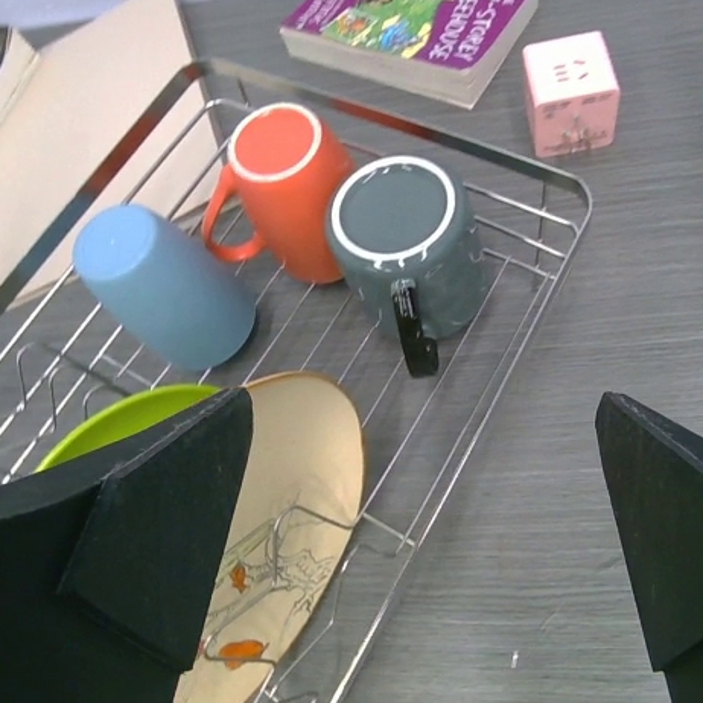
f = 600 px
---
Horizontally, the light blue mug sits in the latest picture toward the left.
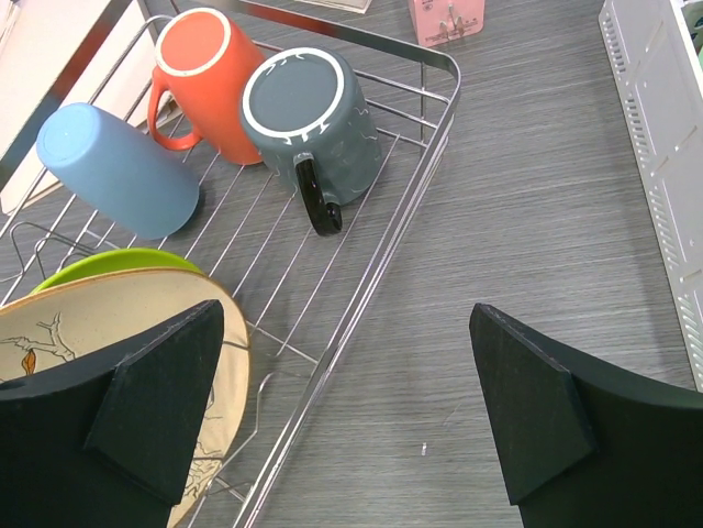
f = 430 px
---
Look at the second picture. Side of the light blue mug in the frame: left.
